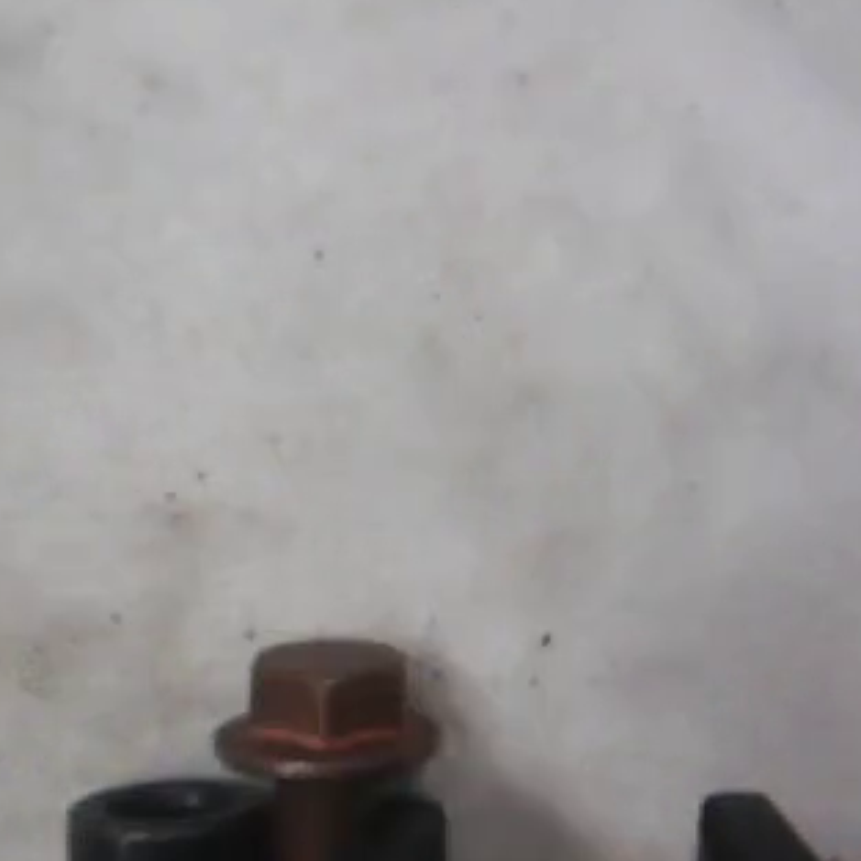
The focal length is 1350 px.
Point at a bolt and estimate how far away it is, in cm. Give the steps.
Location: (331, 730)
Edges: (269, 783), (423, 716)
Size in pixels = sqrt((423 - 269)**2 + (783 - 716)**2) = 168 px
Real size ~ 1.6 cm
Depth = focal length * real size / size in pixels = 1350 * 1.6 / 168 = 12.9 cm
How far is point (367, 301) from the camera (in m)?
0.134
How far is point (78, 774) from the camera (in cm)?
13.5
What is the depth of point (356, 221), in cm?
13.4
